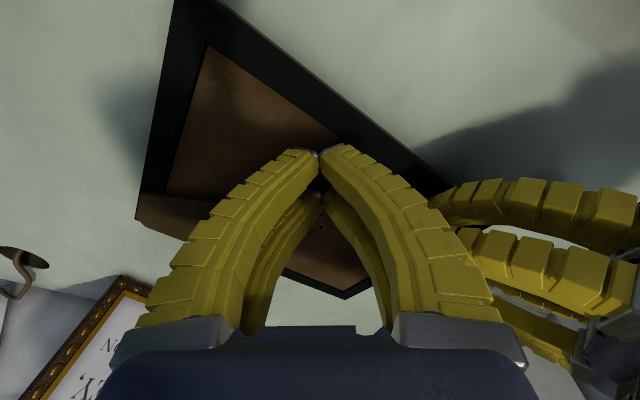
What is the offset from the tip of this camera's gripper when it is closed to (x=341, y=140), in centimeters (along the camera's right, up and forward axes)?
(1.2, 2.3, -0.6)

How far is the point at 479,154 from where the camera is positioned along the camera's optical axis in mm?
157

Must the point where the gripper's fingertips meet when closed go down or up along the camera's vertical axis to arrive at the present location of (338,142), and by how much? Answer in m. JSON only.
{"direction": "up", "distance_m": 0.022}

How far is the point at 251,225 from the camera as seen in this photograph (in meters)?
0.088

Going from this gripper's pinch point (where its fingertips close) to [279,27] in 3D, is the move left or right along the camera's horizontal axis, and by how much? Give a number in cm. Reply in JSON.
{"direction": "left", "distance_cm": 2.2}

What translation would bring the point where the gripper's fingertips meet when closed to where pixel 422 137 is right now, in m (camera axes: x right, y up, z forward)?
(0.068, 0.028, 0.005)

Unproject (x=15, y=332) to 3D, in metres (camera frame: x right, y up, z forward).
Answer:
(-0.439, -0.191, 0.326)

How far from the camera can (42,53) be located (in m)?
0.130

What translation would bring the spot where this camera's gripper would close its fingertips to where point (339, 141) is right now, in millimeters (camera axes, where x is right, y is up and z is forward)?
(11, 23, -6)

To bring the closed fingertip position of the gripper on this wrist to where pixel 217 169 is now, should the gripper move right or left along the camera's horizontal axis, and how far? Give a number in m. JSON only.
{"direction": "left", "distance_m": 0.075}

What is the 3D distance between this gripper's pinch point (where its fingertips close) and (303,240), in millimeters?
86

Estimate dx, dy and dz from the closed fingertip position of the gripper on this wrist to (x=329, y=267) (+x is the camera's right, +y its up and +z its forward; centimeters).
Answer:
(0.9, -8.6, 9.6)

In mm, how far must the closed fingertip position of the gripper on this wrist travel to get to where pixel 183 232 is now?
145

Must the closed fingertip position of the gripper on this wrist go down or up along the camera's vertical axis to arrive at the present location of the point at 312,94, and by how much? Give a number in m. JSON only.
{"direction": "up", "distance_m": 0.044}

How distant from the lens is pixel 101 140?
0.550 ft

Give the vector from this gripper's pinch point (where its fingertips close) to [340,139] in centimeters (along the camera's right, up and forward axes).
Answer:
(1.2, 2.4, -0.7)

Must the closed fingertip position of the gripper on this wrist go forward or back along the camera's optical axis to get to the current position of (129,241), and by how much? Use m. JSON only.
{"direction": "forward", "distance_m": 0.109}
